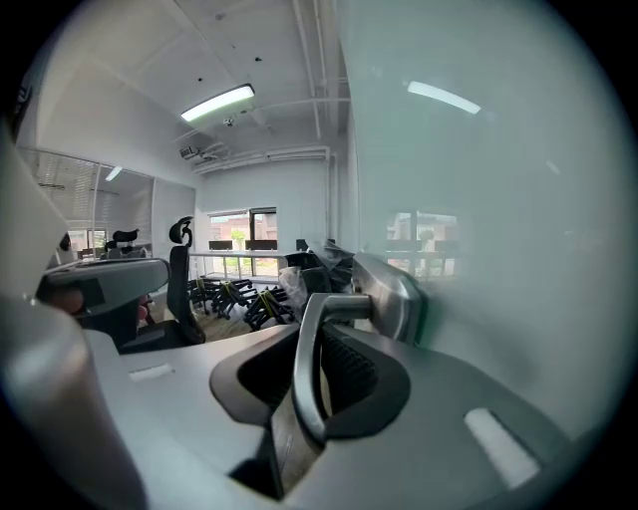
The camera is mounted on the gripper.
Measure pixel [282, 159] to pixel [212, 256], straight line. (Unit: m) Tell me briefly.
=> Straight line: 2.80 m.
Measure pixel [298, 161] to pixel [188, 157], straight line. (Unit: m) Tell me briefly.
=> Straight line: 2.77 m.
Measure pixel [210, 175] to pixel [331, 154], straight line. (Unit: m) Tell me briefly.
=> Straight line: 3.23 m.
